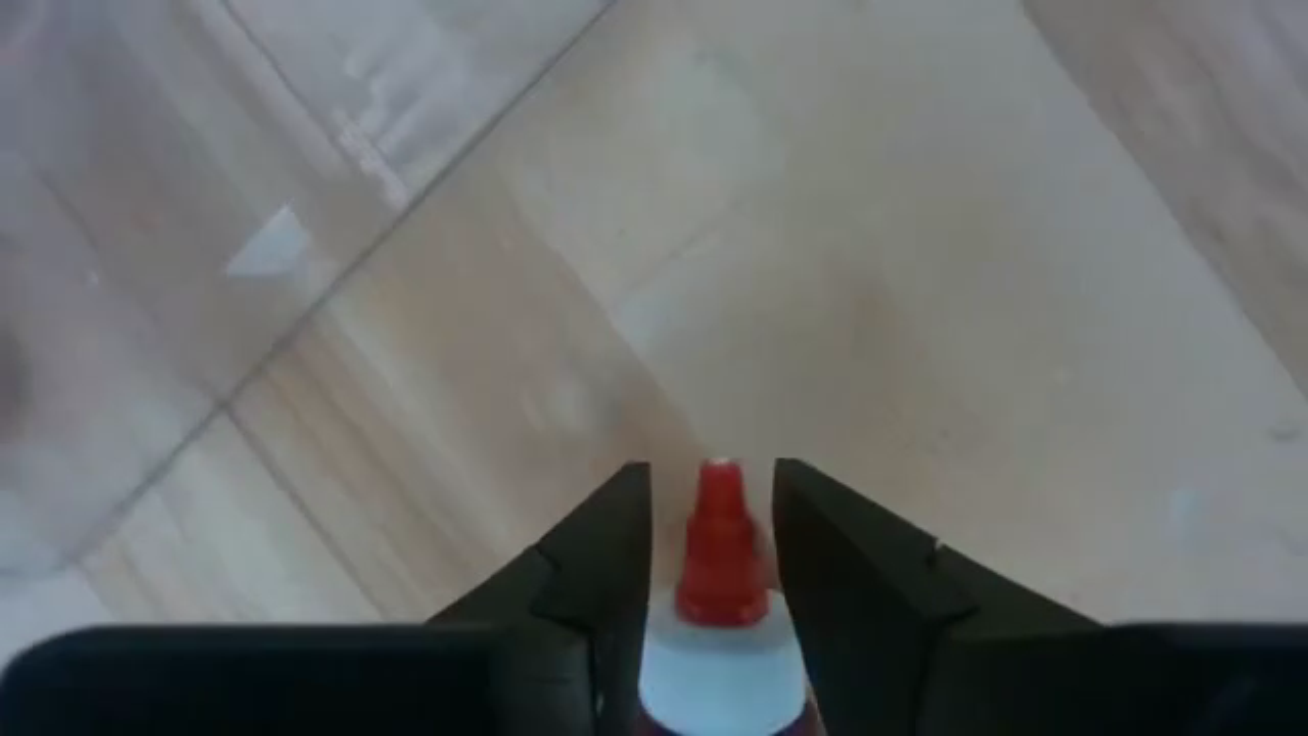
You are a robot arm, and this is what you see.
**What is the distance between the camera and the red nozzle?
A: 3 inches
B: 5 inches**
B: 5 inches

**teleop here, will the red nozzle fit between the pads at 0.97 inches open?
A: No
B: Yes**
B: Yes

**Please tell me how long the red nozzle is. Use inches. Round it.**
1 inch

